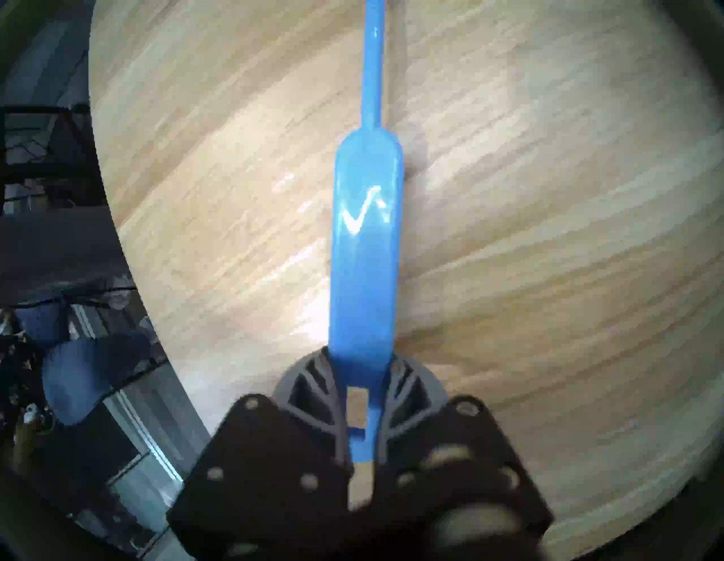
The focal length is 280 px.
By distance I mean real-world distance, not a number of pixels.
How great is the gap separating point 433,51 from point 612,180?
0.255 ft

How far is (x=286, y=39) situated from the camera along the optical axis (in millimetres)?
98

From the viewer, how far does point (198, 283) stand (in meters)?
0.14

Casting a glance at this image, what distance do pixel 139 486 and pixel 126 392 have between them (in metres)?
1.02

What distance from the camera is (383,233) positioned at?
0.295 ft

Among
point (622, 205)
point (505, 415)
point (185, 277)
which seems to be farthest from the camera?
point (185, 277)

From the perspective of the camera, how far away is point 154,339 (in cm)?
104.4

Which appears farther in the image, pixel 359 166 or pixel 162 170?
pixel 162 170

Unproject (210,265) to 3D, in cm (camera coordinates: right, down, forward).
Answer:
(-7.3, -0.4, 13.1)

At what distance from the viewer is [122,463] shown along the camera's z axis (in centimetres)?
134.7

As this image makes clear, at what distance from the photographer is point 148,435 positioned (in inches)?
58.01

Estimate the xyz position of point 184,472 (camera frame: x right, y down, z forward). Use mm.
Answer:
(-1082, 1240, 1453)

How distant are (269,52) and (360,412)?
0.16m

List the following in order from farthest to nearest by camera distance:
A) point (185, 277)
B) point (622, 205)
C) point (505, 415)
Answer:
1. point (185, 277)
2. point (505, 415)
3. point (622, 205)

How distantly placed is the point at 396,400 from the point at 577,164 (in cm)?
10.0

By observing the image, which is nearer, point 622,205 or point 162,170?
point 622,205

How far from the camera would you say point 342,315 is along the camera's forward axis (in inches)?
3.91

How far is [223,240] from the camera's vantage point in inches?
4.94

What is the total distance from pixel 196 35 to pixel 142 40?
0.05m

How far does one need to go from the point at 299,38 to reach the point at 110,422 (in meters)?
2.26

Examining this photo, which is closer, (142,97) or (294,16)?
(294,16)

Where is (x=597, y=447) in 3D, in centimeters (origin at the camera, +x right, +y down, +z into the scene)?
(11.0, 8.0, 10.0)

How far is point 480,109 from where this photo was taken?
0.09 m
